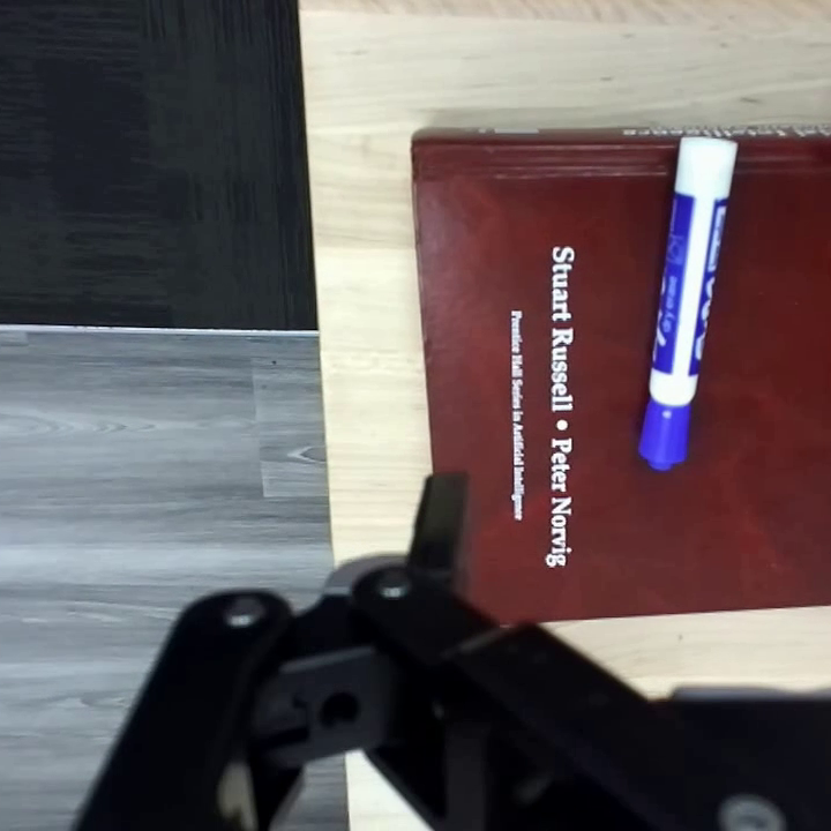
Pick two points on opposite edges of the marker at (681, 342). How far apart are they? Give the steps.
Real span ≈ 12.0 cm
Edges: (665, 470), (709, 137)
Span in pixels = √((709 - 665)² + (470 - 137)²) = 336 px
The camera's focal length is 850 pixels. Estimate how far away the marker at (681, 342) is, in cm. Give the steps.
Distance from the camera = focal length · real span / span in pixels = 850 · 12.0 / 336 = 30.4 cm
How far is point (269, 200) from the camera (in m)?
1.145
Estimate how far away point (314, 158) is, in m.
0.320
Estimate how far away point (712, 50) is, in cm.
31.6
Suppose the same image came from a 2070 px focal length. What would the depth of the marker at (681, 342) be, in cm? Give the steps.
Distance from the camera = focal length · real span / span in pixels = 2070 · 12.0 / 336 = 73.9 cm
